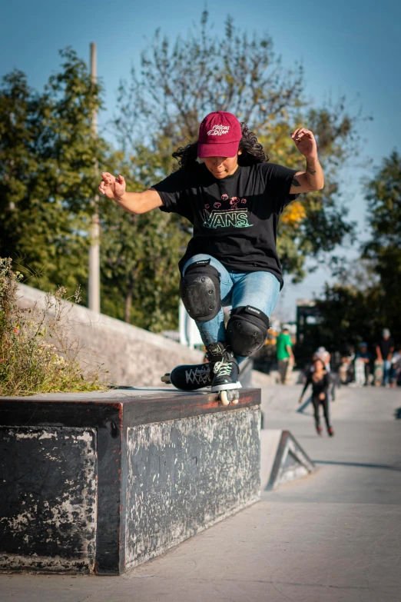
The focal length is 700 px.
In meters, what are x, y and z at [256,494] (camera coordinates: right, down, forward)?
(0.34, 1.18, 4.25)

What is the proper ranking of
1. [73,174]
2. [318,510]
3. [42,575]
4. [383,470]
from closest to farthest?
1. [42,575]
2. [318,510]
3. [383,470]
4. [73,174]

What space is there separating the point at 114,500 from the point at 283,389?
1625 centimetres

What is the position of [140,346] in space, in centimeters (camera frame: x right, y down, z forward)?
(-138, 104, 1595)

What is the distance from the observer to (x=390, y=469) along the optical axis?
878cm

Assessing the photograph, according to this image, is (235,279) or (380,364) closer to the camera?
(235,279)

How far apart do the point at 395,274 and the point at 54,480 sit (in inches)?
1409

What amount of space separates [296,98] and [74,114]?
31.5 feet

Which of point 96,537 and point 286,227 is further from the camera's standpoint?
point 286,227

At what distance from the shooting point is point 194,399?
3248 millimetres

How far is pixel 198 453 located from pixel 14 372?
946mm

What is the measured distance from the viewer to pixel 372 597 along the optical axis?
2.23 metres

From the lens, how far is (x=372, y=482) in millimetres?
7723

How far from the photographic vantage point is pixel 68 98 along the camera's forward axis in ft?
48.4

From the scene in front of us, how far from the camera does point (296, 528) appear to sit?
3.29 meters

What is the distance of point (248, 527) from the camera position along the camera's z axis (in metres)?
3.38

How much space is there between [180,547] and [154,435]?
0.54 meters

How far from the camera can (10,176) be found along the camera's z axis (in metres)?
14.9

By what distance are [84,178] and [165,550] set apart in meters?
12.5

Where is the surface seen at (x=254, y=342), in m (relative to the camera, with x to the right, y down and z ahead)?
(0.28, 0.22, 3.67)

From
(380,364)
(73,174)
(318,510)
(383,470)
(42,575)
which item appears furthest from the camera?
(380,364)

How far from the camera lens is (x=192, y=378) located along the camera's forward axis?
4.09 meters

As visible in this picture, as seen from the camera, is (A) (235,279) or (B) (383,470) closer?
(A) (235,279)
